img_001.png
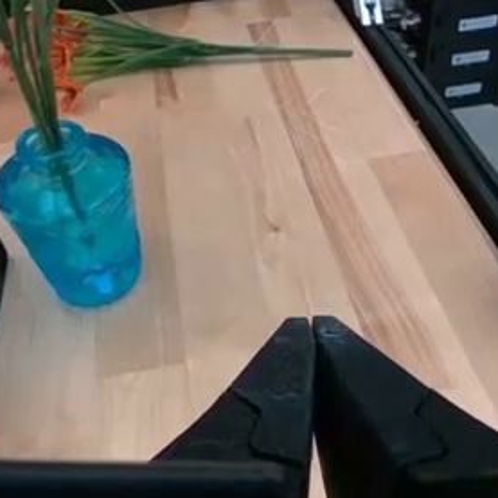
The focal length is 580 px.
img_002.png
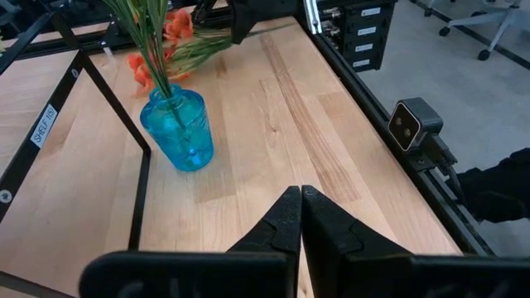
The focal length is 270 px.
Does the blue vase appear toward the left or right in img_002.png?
left
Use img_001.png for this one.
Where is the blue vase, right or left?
left
